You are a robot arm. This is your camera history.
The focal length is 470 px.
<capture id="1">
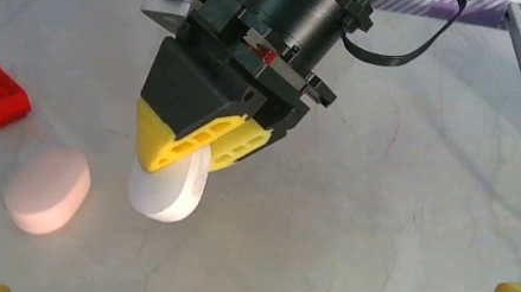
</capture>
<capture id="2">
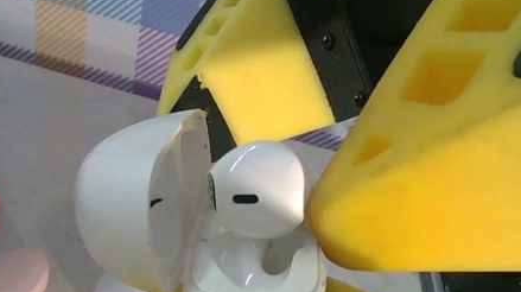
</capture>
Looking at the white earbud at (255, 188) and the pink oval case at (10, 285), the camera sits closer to the white earbud.
